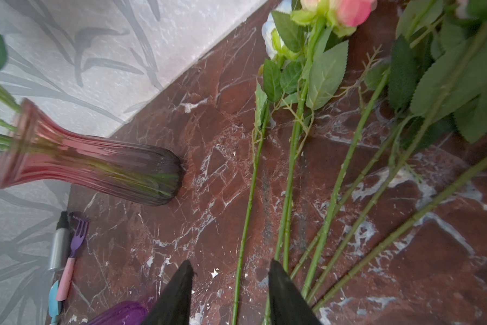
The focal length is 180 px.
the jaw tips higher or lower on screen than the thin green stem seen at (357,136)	Lower.
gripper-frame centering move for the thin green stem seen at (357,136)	Right 11.9cm, up 3.4cm.
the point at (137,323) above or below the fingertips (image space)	Below.
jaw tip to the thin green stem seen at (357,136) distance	15.9cm.
